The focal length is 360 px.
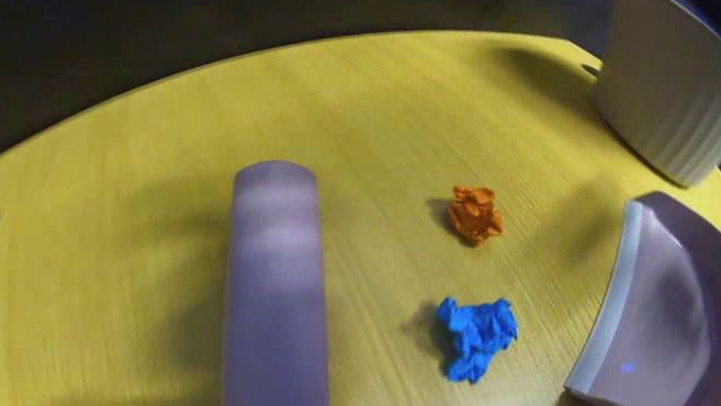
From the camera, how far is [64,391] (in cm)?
13.0

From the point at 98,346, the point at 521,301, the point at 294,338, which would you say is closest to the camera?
the point at 294,338

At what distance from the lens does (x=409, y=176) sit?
26.9cm

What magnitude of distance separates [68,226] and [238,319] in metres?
0.214

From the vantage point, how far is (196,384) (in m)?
0.151

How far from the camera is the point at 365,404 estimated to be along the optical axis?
0.159m

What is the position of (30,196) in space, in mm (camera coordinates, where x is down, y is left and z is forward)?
(-26, 301, 222)

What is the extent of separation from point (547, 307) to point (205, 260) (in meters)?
0.233

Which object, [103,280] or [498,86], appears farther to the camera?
[498,86]

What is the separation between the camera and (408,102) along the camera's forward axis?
33.6 centimetres

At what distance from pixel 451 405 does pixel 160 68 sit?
17.06 inches

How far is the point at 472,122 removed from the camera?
32.8 centimetres

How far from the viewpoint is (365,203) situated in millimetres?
247

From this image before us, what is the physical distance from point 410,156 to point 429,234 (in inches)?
3.24

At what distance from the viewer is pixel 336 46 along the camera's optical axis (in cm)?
39.6

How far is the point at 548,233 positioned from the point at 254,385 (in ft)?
0.813

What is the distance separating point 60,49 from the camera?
0.221 metres

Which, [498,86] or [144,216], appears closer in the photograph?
[144,216]

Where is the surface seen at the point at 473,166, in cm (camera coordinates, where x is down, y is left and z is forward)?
(-3.8, -9.7, 28.8)

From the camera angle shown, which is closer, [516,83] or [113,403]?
[113,403]

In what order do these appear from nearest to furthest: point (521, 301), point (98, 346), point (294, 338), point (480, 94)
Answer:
point (294, 338), point (98, 346), point (521, 301), point (480, 94)

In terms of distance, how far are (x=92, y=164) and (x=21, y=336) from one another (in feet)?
0.612

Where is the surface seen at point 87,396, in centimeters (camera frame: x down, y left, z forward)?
(12.9, 16.0, 13.2)
